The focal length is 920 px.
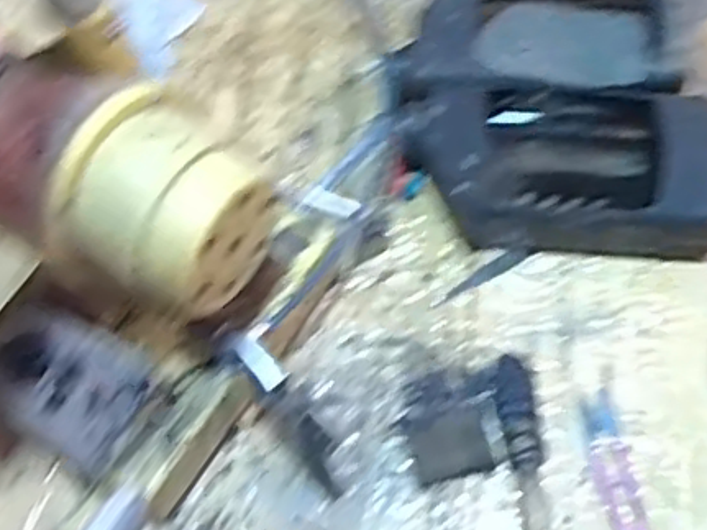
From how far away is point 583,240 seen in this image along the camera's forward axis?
2.083ft

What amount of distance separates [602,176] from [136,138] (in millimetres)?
355

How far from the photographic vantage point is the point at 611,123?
0.67 m

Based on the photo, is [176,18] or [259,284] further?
[176,18]

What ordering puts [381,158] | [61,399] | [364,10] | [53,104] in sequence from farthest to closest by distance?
1. [364,10]
2. [381,158]
3. [61,399]
4. [53,104]

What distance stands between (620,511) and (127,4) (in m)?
0.57

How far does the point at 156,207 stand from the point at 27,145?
78mm

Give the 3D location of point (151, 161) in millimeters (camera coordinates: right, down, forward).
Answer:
(-106, -54, 481)

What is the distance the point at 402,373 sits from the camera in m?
0.63

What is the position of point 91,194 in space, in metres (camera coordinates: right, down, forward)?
(-0.137, -0.037, 0.479)

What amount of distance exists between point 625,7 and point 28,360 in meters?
0.51

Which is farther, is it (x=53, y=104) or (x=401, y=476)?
(x=401, y=476)

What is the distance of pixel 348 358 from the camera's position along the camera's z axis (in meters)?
0.64

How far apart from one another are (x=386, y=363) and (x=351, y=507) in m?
0.10

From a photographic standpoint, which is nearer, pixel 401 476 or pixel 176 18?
pixel 401 476

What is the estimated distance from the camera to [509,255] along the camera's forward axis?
2.180 ft

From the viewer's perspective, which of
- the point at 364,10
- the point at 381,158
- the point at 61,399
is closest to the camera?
the point at 61,399

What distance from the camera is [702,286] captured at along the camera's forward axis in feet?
2.09

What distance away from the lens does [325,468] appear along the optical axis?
60.4 cm

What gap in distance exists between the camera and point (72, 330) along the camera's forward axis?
570 millimetres

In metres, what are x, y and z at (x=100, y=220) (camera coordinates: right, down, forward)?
(-0.133, -0.023, 0.481)

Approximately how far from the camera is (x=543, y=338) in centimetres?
63.2

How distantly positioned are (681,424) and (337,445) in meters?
0.23
